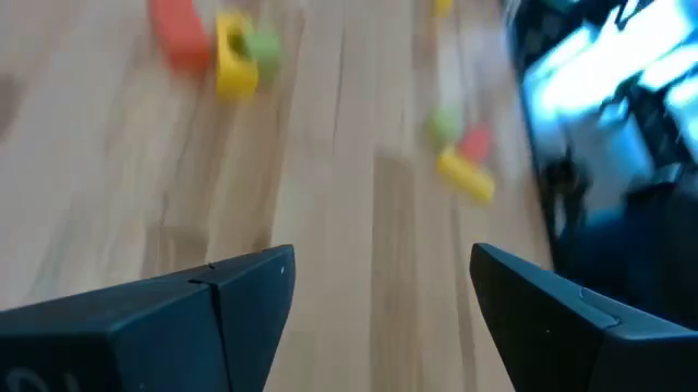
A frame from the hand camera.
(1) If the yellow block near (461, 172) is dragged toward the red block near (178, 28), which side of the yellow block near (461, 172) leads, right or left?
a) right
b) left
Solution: b)
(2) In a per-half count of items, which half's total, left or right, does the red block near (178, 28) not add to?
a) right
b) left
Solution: a)
